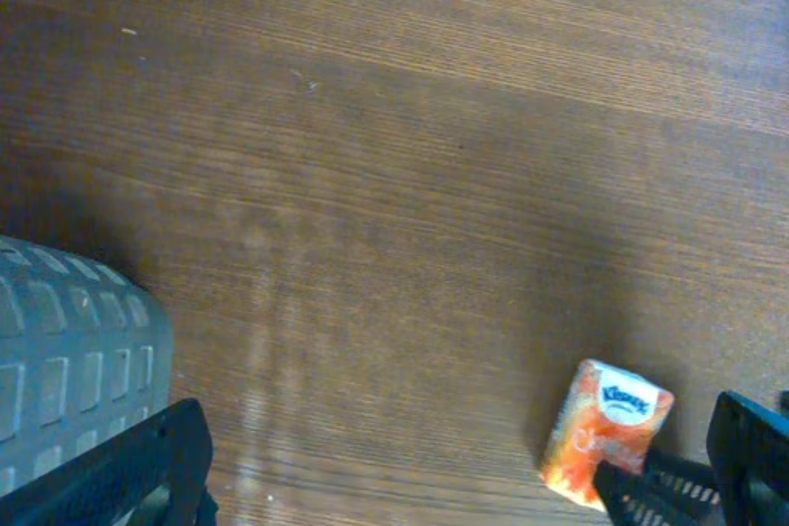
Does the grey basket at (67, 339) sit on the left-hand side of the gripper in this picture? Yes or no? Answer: yes
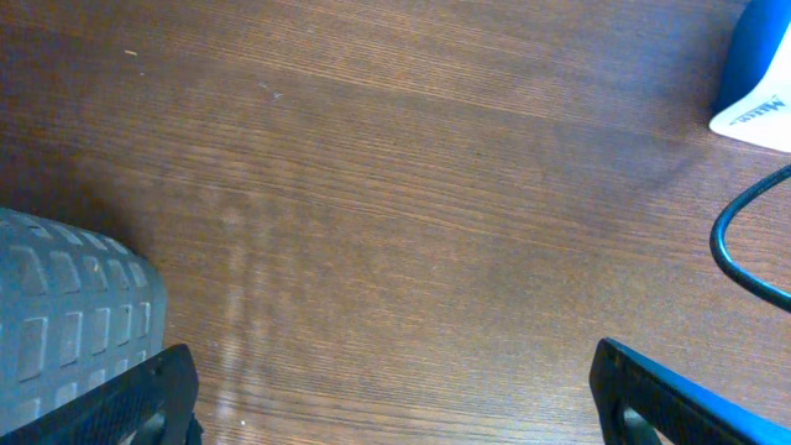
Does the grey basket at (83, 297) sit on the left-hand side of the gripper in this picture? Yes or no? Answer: yes
